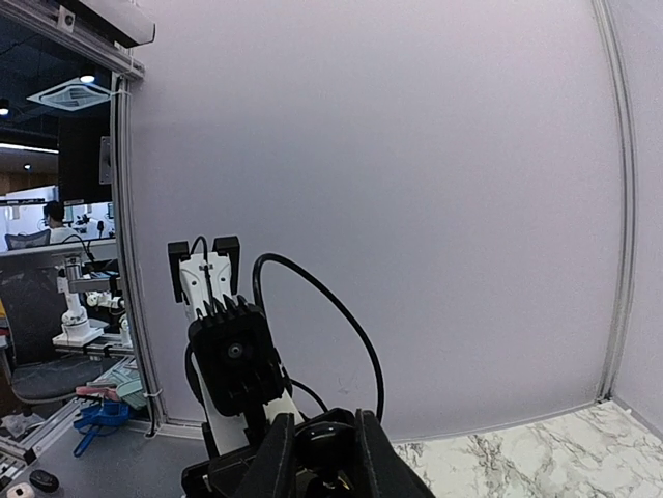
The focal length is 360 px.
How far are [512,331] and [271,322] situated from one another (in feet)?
1.530

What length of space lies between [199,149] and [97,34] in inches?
10.93

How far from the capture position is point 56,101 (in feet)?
10.530

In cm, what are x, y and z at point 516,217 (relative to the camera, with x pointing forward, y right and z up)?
(59.5, 35.9, 5.5)

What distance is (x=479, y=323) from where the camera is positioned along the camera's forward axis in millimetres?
622

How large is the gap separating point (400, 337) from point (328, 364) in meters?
0.142

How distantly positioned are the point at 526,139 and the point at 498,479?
599 mm

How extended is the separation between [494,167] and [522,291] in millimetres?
241

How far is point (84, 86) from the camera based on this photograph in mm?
3198

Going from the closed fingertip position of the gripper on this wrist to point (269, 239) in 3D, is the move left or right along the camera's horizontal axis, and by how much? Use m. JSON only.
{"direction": "left", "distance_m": 0.092}

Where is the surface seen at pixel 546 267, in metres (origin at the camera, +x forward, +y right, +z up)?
(0.604, 0.438, -0.039)

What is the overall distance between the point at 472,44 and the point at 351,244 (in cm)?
44.4

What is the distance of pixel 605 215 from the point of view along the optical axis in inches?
23.06

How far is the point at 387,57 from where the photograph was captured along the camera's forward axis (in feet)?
1.856

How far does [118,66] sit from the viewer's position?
20.28 inches

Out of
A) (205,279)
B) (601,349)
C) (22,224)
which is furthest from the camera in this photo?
(22,224)

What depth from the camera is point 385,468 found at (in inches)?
2.44

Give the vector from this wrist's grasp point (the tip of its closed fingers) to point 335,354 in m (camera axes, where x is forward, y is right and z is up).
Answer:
(0.545, 0.022, -0.145)

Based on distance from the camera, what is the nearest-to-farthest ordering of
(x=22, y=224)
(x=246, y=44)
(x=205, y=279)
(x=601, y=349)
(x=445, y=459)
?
(x=205, y=279) < (x=445, y=459) < (x=246, y=44) < (x=601, y=349) < (x=22, y=224)

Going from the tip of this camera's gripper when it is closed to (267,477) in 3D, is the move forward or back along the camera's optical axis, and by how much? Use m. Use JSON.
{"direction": "back", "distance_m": 0.033}

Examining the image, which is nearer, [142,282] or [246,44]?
[246,44]

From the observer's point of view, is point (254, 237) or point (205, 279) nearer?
point (205, 279)

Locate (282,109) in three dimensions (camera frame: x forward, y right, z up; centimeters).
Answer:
(58.5, -7.0, 23.7)

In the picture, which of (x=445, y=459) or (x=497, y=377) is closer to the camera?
(x=445, y=459)

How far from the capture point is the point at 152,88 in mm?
588

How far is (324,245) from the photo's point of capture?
61.3 centimetres

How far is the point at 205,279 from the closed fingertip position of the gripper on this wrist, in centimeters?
33.6
